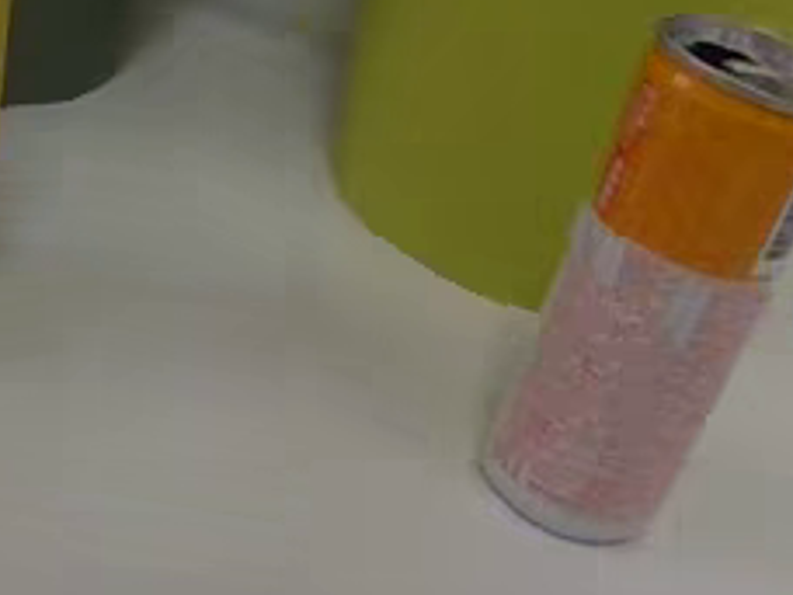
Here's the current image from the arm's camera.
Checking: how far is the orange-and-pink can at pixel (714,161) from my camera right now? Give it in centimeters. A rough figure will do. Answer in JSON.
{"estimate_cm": 31}
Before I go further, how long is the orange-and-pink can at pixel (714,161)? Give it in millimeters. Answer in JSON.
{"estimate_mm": 139}
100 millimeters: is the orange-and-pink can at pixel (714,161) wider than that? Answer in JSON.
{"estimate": false}
